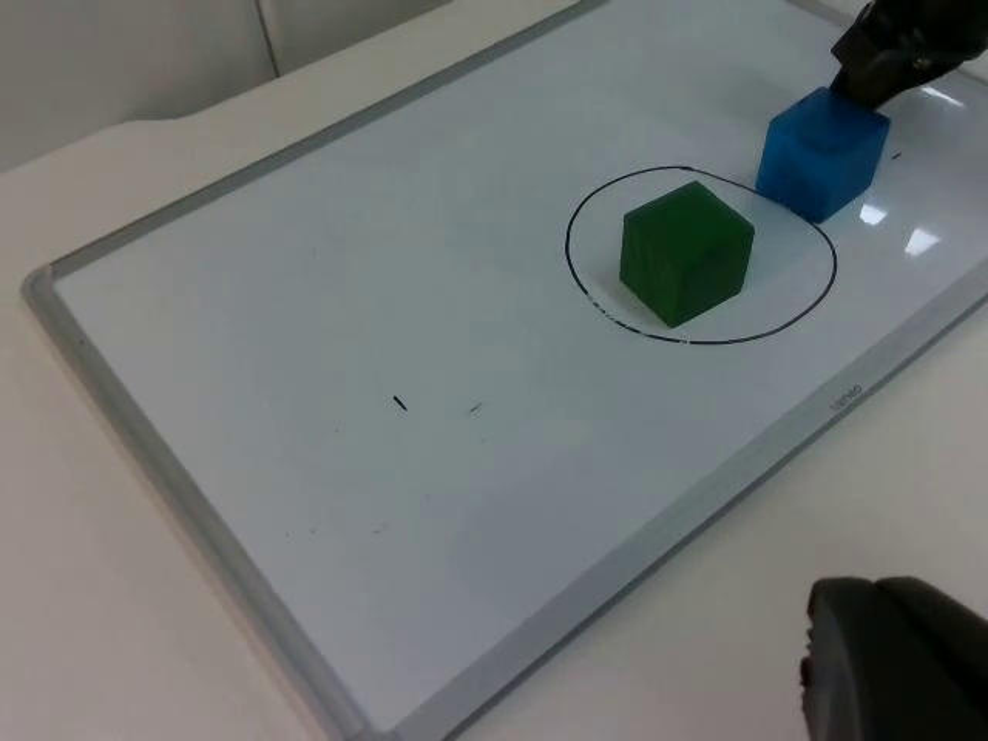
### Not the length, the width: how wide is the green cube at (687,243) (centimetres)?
around 7.4 cm

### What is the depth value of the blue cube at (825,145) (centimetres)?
around 54.1 cm

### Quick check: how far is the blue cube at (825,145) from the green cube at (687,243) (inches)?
around 4.6 in

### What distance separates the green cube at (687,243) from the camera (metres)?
around 0.493 m

